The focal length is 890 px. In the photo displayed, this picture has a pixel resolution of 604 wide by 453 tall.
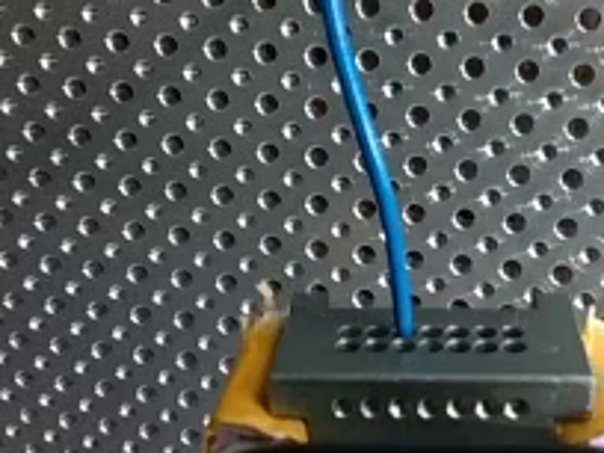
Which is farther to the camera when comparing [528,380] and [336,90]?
[336,90]

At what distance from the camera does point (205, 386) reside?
41.1cm

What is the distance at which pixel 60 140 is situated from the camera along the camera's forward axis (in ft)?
1.264

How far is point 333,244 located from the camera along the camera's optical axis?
36.6 cm

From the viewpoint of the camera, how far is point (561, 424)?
0.365 feet

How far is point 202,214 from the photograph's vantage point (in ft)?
1.254

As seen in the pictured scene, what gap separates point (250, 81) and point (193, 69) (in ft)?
0.081

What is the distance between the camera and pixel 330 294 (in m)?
0.375

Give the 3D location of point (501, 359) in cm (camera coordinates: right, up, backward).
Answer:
(2.6, -1.7, -11.3)

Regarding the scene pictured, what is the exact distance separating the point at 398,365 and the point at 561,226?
0.243m

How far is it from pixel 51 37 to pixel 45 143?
0.045 m

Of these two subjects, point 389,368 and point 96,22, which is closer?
point 389,368

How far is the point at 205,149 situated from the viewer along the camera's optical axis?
1.205 feet

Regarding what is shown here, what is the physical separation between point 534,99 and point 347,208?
8.6 cm

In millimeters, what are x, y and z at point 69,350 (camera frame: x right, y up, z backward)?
(-104, -56, -423)

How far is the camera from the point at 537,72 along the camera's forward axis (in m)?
0.320

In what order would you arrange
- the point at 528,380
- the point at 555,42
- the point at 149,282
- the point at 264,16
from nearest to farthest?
the point at 528,380, the point at 555,42, the point at 264,16, the point at 149,282

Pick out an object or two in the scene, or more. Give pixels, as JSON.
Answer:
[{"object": "blue cable", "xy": [359, 93]}]
